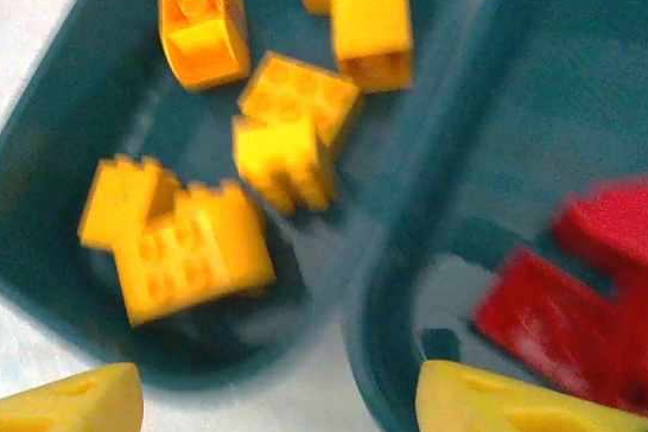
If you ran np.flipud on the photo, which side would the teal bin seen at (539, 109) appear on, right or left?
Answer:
Right.
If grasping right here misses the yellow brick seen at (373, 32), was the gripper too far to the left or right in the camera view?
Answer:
Left.
